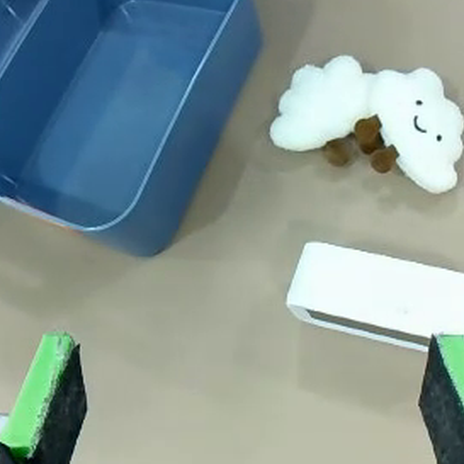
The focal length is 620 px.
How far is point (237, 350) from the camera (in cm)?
48.3
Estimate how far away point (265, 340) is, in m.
0.479
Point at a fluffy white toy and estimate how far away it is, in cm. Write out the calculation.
Position in the image: (325, 99)
Endpoints: (279, 116), (369, 91)
Size in pixels = sqrt((369 - 279)**2 + (116 - 91)**2) = 93 px
True size ~ 7.9 cm
Depth = focal length * true size / size in pixels = 620 * 7.9 / 93 = 52.7 cm
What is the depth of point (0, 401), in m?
0.518
